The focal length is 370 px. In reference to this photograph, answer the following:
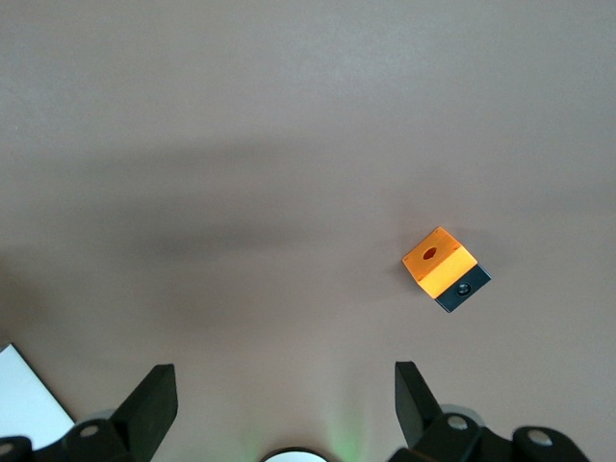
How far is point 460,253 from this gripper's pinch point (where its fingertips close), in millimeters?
345

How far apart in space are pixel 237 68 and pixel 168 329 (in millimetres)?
376

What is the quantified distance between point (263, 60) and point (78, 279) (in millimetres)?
388

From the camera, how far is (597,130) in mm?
476

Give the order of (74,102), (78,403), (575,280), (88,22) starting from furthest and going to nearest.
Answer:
(78,403) > (575,280) > (74,102) > (88,22)

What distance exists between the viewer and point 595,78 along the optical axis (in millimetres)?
454

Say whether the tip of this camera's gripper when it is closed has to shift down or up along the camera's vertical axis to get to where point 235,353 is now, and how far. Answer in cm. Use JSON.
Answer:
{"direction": "down", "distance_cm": 12.6}

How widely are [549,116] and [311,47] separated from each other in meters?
0.311

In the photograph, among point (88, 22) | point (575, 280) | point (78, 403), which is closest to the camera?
point (88, 22)

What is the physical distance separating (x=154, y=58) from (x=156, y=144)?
0.325ft

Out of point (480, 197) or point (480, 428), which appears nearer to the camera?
point (480, 428)

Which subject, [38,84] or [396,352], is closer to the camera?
[38,84]

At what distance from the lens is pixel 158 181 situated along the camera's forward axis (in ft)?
1.560

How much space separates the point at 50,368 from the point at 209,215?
14.04 inches

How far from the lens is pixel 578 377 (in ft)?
2.016

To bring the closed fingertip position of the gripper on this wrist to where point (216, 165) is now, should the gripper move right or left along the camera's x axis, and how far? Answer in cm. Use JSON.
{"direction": "left", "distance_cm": 10.9}

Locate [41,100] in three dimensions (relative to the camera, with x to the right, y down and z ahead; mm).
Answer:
(-318, -156, 437)

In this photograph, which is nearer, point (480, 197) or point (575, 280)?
point (480, 197)

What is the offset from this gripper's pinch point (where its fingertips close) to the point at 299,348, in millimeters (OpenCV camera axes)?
(-5, 119, 407)

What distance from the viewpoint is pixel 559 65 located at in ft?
1.469

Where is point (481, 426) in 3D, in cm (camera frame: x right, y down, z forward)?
(4.9, 5.5, 10.5)

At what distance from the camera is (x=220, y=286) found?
1.736 ft

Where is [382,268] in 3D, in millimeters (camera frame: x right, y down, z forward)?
(103, 51, 530)

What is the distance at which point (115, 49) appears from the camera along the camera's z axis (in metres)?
0.422

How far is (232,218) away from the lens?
19.53 inches

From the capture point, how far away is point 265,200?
0.490 meters

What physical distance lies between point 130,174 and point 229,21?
0.725ft
